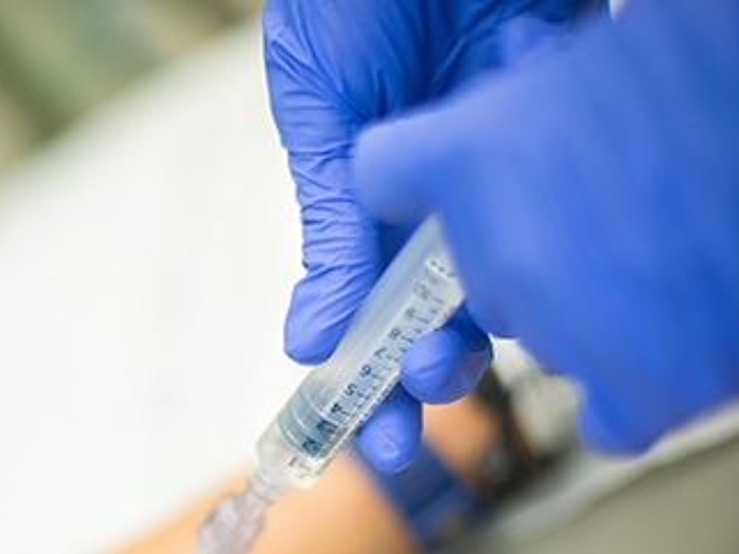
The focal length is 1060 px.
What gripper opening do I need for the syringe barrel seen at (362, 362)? Something like 15 mm.
